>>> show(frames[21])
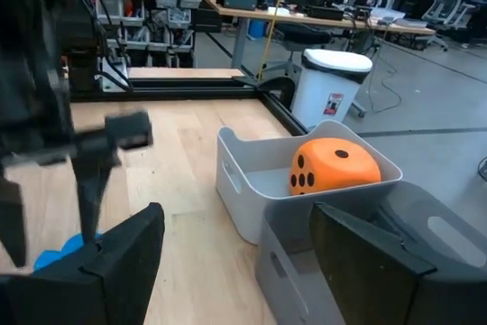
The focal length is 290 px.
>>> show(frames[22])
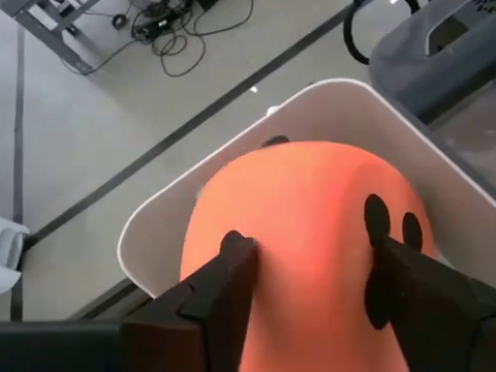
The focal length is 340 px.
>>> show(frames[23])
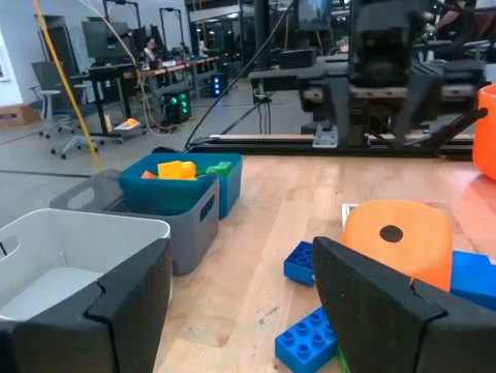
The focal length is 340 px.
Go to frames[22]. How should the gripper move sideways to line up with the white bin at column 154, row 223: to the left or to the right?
Left

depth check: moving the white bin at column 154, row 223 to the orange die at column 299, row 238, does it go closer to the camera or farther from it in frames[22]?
Closer

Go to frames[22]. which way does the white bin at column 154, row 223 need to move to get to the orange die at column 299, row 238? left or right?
Right

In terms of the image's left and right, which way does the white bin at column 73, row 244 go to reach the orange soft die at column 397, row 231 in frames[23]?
Right

